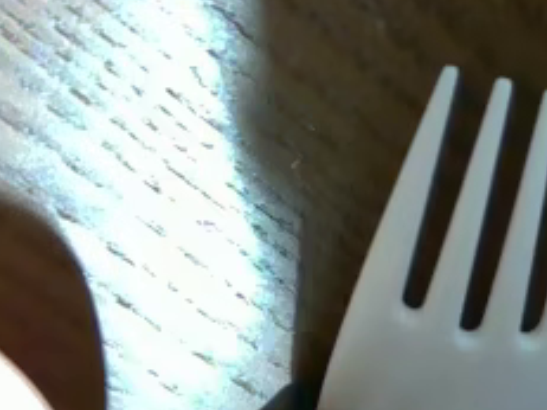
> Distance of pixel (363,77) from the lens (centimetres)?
Roughly 7.6 cm from the viewpoint.
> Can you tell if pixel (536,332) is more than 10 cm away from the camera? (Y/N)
N.
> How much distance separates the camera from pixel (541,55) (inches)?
It's roughly 2.8 in from the lens.
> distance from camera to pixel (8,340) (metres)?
About 0.103 m.
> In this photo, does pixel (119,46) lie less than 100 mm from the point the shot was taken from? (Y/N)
Y.
